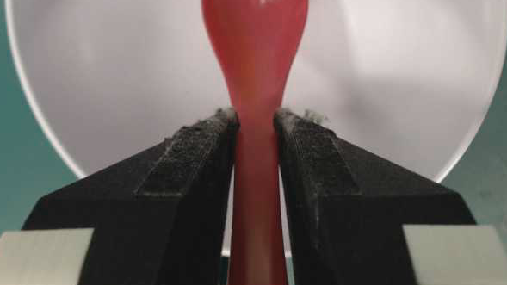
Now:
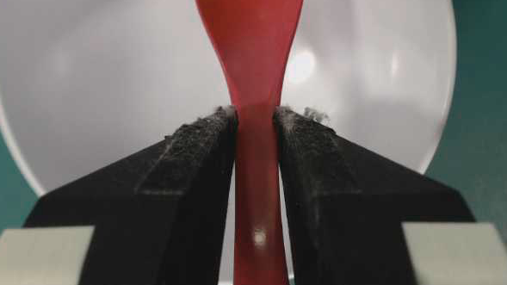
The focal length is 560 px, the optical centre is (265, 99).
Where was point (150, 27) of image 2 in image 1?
out of view
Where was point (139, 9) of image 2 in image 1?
out of view
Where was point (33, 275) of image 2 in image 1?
on the gripper
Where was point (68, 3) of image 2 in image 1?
out of view
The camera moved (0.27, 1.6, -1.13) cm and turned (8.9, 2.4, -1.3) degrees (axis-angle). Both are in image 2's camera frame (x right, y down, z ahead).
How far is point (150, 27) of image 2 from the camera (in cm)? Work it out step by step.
Match in image 1: out of view, so can't triangulate
Depth ~ 23.0 cm
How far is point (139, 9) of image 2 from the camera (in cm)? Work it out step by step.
Match in image 1: out of view, so can't triangulate
Depth ~ 22.4 cm
